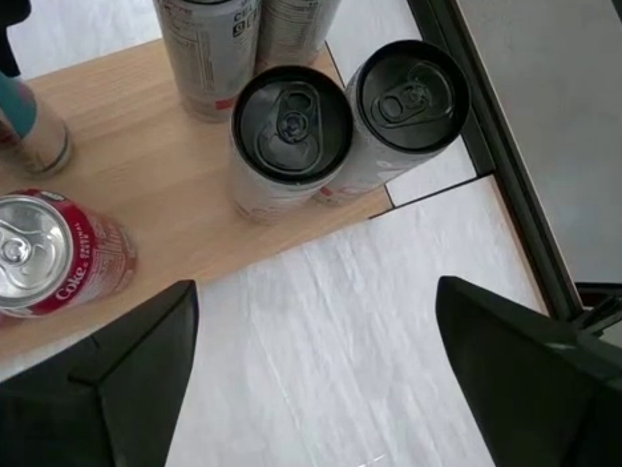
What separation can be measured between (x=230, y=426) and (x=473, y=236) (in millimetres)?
278

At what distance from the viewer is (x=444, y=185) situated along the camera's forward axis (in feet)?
1.36

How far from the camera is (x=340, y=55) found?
41.1 centimetres

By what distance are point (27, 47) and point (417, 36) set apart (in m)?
0.36

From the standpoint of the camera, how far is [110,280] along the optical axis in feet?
0.82

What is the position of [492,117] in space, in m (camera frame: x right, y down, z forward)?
(0.168, -0.108, 0.414)

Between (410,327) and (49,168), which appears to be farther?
(410,327)

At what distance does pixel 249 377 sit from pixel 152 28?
1.059 feet

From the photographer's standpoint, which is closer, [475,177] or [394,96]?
[394,96]

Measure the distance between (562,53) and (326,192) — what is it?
4.816 feet

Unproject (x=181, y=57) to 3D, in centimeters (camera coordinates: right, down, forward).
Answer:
(-7.4, -10.1, 24.0)

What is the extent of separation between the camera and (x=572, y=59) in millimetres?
1425

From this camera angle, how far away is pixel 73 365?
0.06 metres

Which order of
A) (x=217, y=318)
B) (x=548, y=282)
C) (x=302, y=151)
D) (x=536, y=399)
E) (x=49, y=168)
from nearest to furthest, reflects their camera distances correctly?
1. (x=536, y=399)
2. (x=302, y=151)
3. (x=49, y=168)
4. (x=217, y=318)
5. (x=548, y=282)

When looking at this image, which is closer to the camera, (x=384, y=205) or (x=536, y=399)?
(x=536, y=399)

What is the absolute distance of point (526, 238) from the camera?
1.375 ft

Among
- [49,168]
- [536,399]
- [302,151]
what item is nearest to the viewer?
[536,399]

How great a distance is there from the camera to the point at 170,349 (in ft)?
0.27

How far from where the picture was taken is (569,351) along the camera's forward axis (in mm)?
72

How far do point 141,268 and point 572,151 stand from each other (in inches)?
57.11

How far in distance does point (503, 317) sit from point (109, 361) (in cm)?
7.1

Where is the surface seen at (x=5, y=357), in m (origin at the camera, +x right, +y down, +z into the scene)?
(-0.220, 0.089, 0.291)

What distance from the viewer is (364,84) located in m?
0.19
